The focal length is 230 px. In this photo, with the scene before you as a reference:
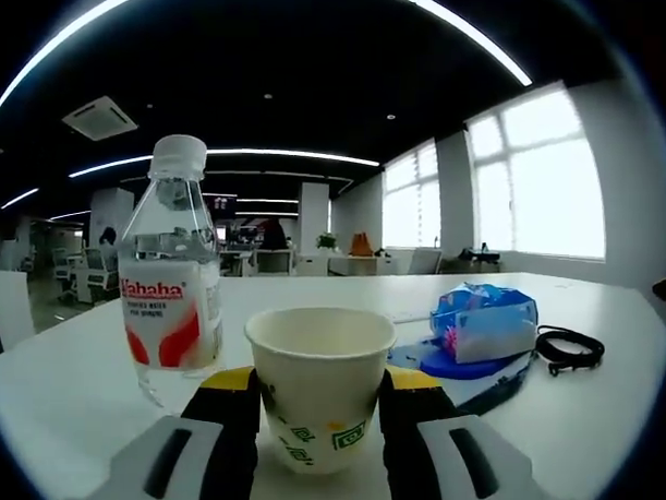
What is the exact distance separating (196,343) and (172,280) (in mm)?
31

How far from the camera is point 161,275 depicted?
77mm

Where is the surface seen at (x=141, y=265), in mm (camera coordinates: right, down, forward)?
(-81, 5, 73)

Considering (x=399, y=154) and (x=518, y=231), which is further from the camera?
(x=399, y=154)

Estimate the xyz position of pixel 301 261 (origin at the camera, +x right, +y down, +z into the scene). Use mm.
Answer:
(-430, 155, 3131)

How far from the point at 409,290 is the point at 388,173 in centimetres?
455.1

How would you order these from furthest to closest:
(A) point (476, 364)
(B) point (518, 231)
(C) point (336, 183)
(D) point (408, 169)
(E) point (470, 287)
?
(C) point (336, 183) → (D) point (408, 169) → (B) point (518, 231) → (E) point (470, 287) → (A) point (476, 364)

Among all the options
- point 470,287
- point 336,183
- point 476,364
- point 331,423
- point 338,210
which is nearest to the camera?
point 331,423

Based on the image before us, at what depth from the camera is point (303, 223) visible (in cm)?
582.1

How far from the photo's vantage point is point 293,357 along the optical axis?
7.2cm

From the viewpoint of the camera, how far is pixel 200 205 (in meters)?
0.102

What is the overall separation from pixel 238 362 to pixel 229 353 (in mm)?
29

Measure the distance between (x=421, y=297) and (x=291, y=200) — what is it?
5.574 meters

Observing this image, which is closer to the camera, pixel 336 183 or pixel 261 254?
pixel 261 254

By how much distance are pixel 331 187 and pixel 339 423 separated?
6.428 metres

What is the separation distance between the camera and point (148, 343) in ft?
0.239

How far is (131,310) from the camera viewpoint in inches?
2.79

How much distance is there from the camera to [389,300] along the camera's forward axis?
0.532 meters

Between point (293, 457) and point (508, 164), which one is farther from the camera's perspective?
point (508, 164)

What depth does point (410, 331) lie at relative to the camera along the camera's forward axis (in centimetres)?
32.5

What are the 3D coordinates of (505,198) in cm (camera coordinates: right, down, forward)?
(196.9, -62.1, 206.0)

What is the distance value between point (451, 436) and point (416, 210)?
4.119 metres

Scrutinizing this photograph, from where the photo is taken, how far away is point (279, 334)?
112mm
